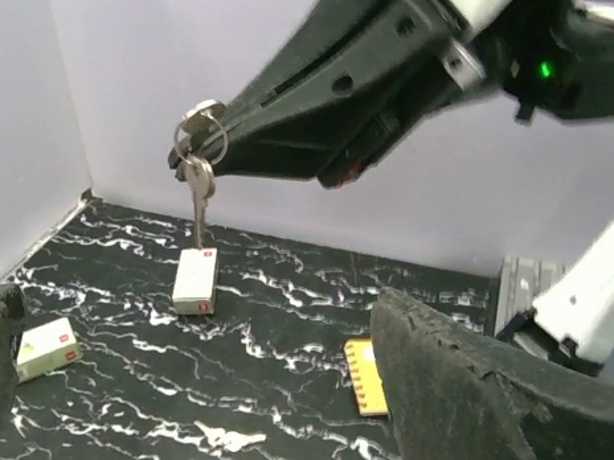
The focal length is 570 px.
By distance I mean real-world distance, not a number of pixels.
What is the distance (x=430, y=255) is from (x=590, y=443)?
2.774 ft

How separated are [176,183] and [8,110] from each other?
30.6 centimetres

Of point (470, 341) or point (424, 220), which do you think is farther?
point (424, 220)

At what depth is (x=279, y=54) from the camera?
250mm

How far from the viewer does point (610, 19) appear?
1.141 ft

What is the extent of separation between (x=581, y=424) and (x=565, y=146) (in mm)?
769

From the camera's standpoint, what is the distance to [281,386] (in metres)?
0.707

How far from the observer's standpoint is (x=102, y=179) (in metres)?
1.069

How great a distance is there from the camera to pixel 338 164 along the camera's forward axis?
0.944 ft

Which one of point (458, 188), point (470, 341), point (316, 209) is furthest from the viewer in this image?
point (316, 209)

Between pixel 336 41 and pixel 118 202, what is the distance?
886 mm

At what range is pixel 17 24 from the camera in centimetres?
82.5

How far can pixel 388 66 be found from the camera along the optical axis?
23.7 centimetres

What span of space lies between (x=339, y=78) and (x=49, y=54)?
82.8 centimetres

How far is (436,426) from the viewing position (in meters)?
0.112

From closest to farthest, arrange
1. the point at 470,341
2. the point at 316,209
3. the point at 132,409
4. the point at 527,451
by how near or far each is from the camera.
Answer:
the point at 527,451, the point at 470,341, the point at 132,409, the point at 316,209

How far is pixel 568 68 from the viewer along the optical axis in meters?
0.335

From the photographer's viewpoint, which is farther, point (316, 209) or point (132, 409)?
point (316, 209)

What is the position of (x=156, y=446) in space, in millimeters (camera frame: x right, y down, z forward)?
(-171, 247, 632)

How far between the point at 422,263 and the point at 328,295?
0.520ft

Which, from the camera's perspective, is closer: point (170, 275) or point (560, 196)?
point (560, 196)

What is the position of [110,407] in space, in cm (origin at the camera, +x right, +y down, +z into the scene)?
(-23.9, 21.8, 67.0)

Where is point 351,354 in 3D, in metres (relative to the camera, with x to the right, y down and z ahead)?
(0.052, 0.156, 0.737)
